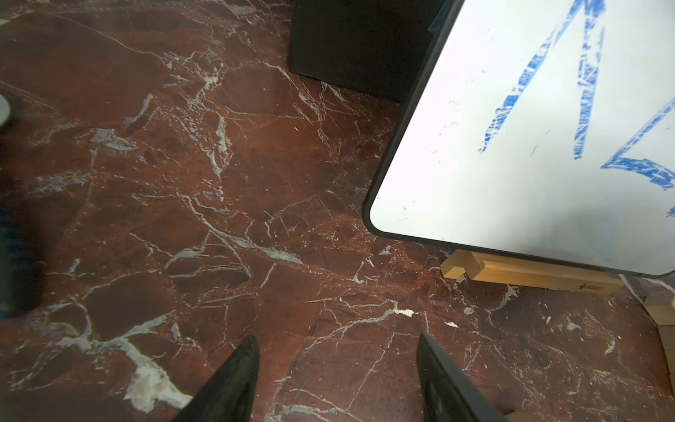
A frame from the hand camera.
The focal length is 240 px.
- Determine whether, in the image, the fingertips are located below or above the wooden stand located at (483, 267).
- The fingertips appear below the wooden stand located at (483, 267) in the image.
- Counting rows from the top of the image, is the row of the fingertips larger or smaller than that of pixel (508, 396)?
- The row number is smaller for the fingertips.
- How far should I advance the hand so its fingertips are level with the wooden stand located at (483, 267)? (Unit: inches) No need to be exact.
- Approx. 4 in.
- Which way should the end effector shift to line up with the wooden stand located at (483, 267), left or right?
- I'm going with right.
